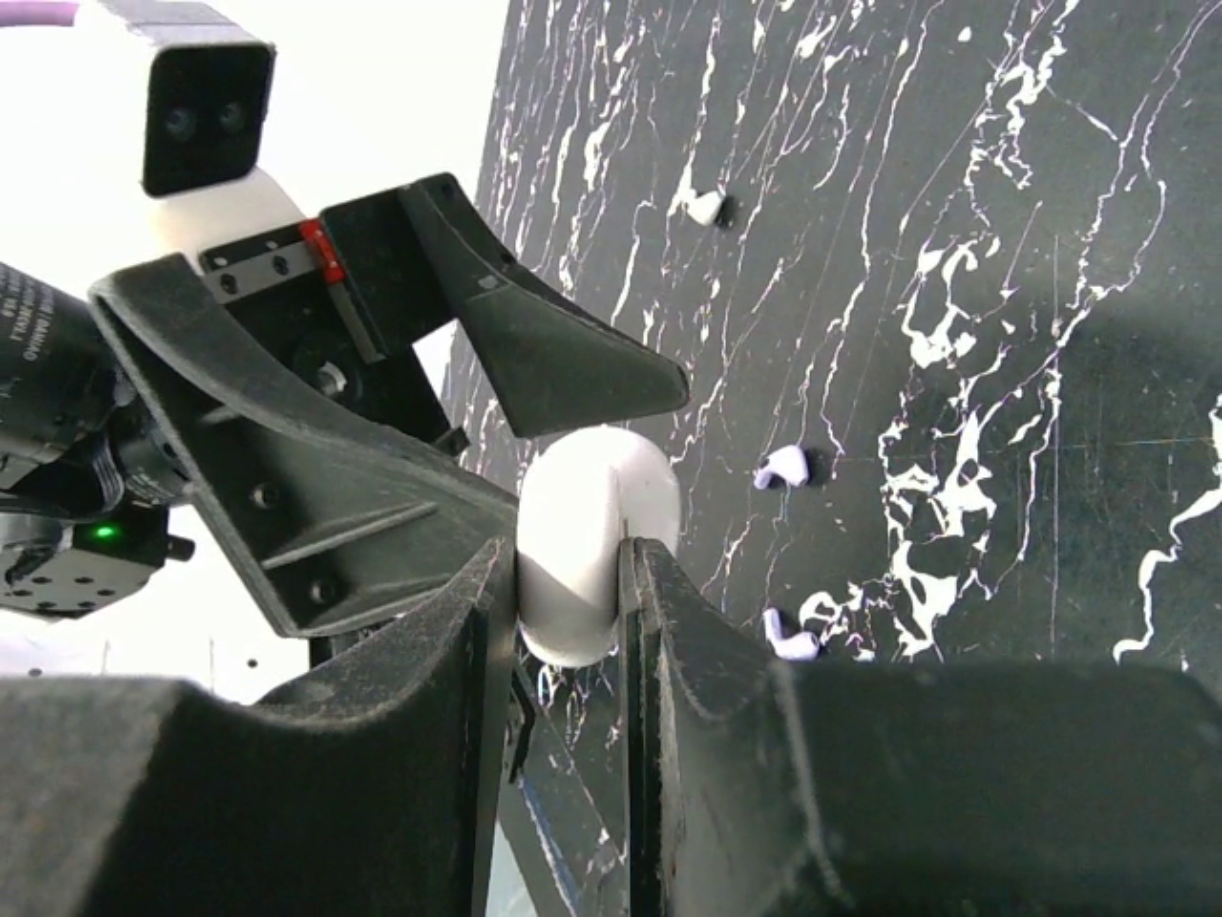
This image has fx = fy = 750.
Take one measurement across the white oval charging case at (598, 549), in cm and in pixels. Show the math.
Real size ≈ 4.8 cm
Opposite edges: (598, 426), (598, 660)
Apparent size = 660 - 426 = 234 px
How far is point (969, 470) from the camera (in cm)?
23.6
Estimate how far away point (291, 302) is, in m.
0.234
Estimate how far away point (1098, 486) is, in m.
0.201
